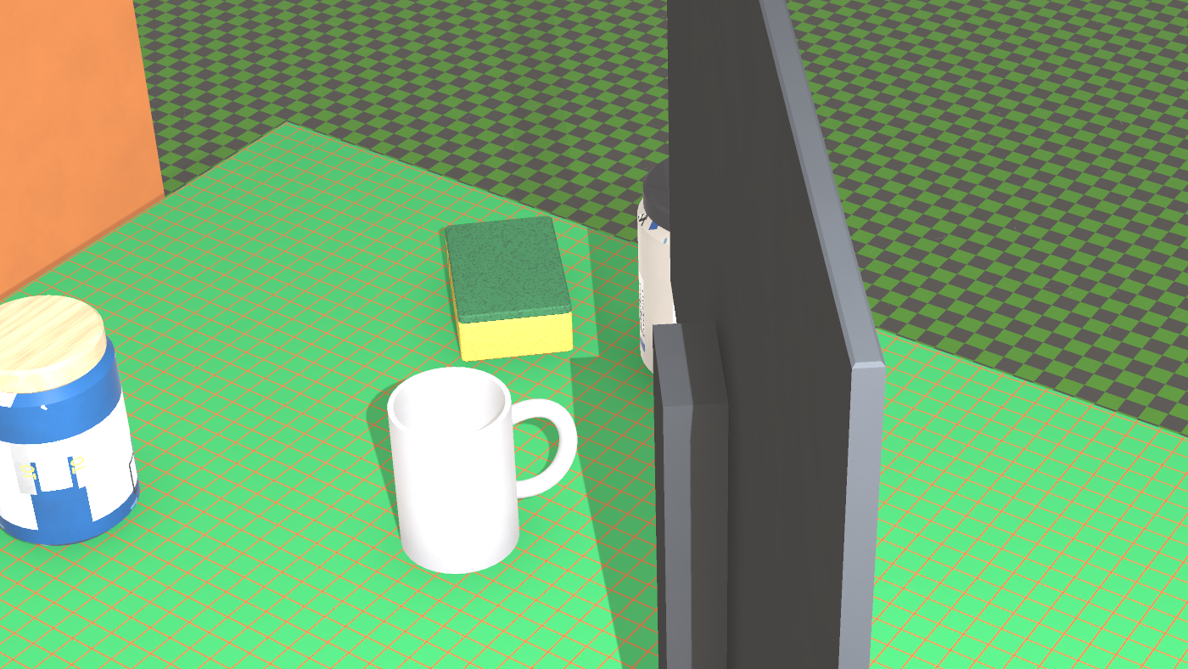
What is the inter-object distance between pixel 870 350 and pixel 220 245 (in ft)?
3.291

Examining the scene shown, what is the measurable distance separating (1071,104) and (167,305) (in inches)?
76.96

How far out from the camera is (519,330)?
1345mm

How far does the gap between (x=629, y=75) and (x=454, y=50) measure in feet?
0.897

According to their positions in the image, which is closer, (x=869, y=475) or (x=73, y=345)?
(x=869, y=475)

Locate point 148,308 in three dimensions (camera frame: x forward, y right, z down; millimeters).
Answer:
(1414, -283, -16)

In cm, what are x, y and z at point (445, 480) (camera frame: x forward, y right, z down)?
(115.8, -7.8, 7.6)

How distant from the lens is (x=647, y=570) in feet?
3.911

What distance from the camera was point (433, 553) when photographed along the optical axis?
1190 millimetres

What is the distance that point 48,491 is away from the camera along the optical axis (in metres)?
1.194

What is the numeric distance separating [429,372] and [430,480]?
65 millimetres

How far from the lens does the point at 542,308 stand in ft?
4.393

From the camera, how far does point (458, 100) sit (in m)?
3.167

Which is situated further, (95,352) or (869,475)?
(95,352)

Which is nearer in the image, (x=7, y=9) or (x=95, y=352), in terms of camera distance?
(x=95, y=352)

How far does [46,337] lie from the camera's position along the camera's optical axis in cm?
117.9

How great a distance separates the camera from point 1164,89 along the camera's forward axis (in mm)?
3132

